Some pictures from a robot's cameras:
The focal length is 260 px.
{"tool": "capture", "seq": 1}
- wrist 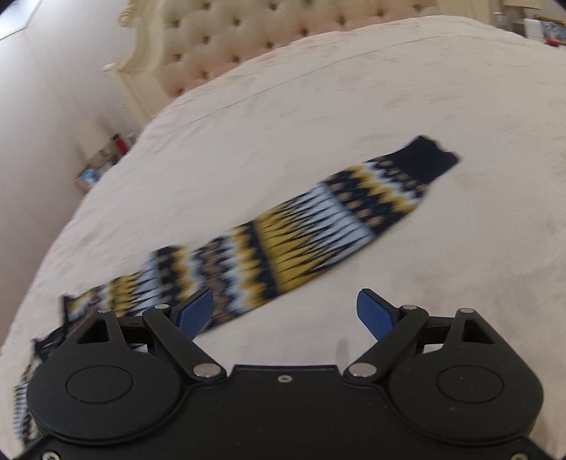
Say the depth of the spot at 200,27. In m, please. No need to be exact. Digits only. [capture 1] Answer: 0.71
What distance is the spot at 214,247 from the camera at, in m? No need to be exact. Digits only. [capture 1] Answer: 0.28
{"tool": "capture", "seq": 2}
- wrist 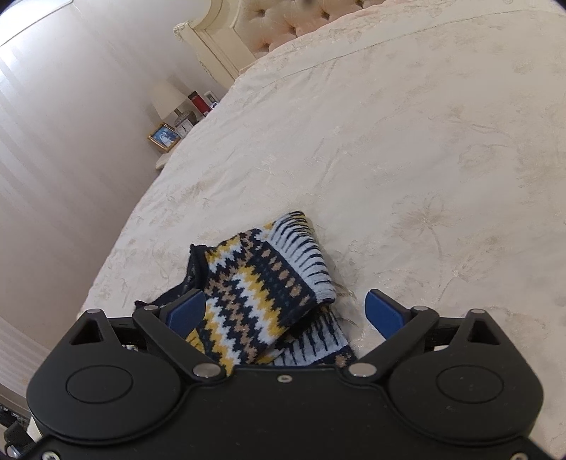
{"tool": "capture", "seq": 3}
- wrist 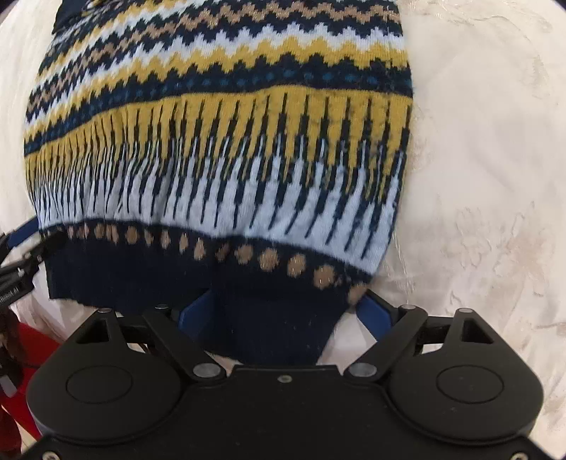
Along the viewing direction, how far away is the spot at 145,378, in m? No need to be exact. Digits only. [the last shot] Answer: 0.05
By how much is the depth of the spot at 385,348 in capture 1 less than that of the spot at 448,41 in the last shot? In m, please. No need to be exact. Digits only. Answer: 0.03
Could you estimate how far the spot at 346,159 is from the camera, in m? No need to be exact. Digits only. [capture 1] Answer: 0.30
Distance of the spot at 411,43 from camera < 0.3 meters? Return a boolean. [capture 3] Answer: true
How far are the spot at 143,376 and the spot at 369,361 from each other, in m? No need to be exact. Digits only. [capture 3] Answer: 0.06
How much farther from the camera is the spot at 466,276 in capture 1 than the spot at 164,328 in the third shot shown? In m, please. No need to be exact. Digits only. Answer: 0.06
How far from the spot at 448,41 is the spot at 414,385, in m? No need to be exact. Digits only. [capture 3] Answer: 0.17
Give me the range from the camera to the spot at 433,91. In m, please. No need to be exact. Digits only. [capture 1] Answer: 0.32
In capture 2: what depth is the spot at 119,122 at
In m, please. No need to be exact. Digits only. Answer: 1.14
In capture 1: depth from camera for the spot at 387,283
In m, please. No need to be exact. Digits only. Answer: 0.16
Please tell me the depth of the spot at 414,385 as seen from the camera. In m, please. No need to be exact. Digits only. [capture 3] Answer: 0.05
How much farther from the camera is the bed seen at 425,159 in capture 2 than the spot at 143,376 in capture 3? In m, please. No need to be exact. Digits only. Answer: 0.21
